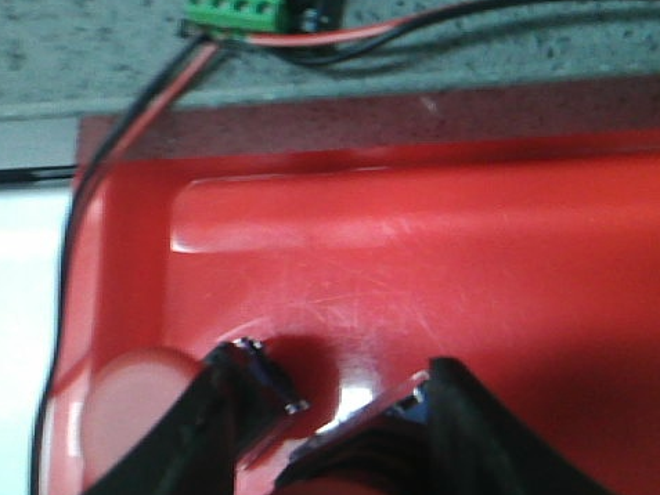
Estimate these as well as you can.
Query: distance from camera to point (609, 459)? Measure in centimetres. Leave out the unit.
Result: 21.6
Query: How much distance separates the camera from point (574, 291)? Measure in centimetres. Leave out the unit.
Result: 22.5
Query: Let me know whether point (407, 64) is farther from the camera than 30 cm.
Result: no
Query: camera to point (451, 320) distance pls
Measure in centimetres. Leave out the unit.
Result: 23.1
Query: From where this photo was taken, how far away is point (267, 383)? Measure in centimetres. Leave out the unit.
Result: 20.7
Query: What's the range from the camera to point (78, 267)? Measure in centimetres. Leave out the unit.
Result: 23.0
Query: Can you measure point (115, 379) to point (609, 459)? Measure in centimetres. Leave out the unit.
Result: 15.1
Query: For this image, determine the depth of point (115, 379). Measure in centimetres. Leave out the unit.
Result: 17.4
